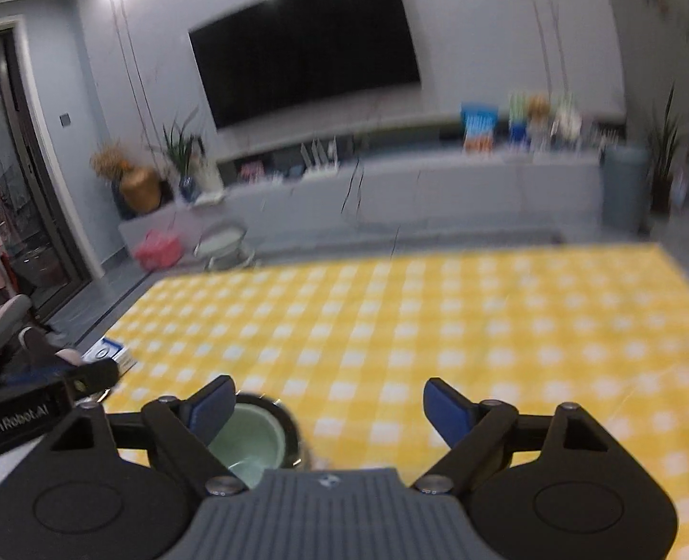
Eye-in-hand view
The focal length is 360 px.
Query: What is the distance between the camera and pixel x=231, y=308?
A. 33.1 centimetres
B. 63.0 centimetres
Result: B. 63.0 centimetres
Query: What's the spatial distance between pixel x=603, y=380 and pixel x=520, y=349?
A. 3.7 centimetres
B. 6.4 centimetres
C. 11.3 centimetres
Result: C. 11.3 centimetres
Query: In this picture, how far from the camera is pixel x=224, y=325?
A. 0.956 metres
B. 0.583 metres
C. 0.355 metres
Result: B. 0.583 metres
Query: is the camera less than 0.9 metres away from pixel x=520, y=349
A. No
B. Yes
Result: B. Yes
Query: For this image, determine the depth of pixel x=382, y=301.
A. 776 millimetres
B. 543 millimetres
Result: B. 543 millimetres
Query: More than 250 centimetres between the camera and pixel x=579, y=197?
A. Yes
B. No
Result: B. No
